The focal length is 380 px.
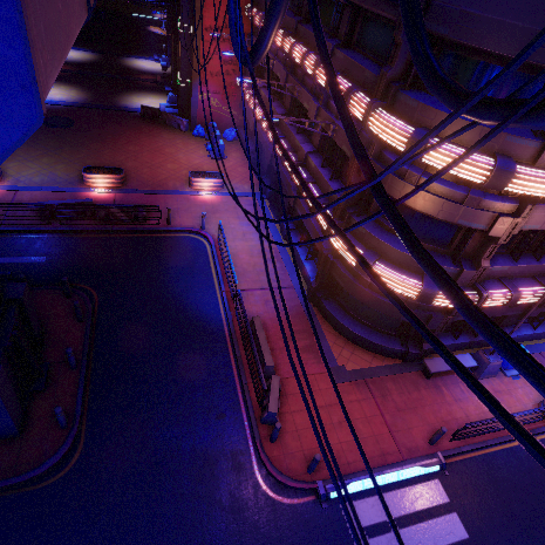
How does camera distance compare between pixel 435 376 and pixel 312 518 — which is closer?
pixel 312 518

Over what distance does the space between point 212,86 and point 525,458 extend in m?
30.0

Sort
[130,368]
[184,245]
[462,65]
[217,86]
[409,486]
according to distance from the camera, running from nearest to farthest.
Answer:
[462,65]
[409,486]
[130,368]
[184,245]
[217,86]

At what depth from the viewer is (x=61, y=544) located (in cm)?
1011

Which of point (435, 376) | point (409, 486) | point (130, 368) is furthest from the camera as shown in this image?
point (435, 376)

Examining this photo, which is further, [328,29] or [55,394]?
[328,29]

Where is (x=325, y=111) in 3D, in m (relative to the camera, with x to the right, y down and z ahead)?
(2.34, -7.11, 16.40)

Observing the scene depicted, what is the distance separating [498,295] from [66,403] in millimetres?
15588

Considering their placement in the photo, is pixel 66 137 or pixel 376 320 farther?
pixel 66 137

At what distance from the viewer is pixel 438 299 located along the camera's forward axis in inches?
520

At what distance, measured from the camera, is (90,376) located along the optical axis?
13720 millimetres

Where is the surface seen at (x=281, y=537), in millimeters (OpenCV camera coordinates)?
(280, 7699, 11062)

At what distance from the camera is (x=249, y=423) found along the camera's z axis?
529 inches

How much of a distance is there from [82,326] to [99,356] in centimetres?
157

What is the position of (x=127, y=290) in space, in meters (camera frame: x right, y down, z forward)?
(-6.57, 0.77, 17.10)

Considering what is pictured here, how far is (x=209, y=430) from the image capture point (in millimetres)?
13017

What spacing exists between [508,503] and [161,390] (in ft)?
41.8

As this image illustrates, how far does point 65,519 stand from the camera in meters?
10.5

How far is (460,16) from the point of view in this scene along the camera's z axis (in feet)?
31.2

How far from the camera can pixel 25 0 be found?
3.66 m

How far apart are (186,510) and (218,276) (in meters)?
10.1

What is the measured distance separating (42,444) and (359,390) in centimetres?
1101

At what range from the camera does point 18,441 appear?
38.0ft
